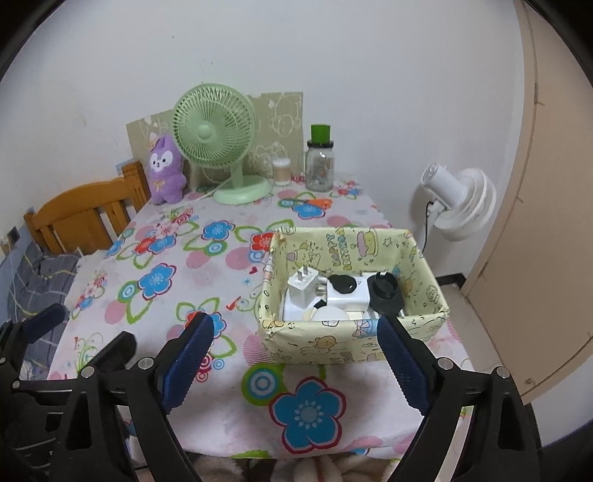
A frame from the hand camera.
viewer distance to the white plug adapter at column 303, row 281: 29.6 cm
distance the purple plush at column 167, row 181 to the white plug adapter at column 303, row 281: 54.6 cm
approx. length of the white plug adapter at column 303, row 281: 5.8 cm
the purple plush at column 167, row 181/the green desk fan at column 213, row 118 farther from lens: The purple plush
